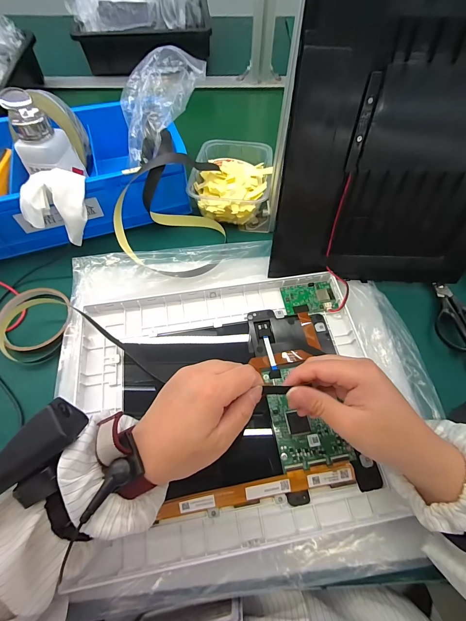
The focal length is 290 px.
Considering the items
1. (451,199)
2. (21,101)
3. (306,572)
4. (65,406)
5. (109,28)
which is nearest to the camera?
(65,406)

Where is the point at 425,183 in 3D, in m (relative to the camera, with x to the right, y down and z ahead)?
(0.196, -0.129, 0.295)

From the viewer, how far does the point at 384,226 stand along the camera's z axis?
32.6 centimetres

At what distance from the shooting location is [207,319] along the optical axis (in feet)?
1.138

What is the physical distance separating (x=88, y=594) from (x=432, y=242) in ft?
1.558

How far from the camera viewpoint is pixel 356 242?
0.339 m

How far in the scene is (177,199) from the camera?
0.418m

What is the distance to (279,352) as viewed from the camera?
0.322m

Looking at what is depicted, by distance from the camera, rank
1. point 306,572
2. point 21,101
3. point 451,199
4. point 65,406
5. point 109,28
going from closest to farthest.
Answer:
point 65,406
point 306,572
point 451,199
point 21,101
point 109,28

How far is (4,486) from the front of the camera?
18.2 cm

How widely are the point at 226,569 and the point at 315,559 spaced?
0.075 metres

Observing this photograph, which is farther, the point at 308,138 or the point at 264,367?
the point at 264,367

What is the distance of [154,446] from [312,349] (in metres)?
0.195

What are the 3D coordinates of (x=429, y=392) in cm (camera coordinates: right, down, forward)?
(21.1, 8.8, 31.2)

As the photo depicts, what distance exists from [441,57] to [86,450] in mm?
392

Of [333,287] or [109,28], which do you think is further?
[109,28]

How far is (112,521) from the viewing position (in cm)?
18.4

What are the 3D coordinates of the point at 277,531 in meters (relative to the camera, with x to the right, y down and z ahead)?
(0.040, 0.196, 0.256)

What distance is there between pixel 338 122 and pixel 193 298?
230mm

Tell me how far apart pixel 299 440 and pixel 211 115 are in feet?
2.803

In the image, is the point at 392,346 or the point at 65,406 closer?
the point at 65,406

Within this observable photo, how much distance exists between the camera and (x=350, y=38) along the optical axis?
0.215 m

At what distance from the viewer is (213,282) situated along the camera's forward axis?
0.371m
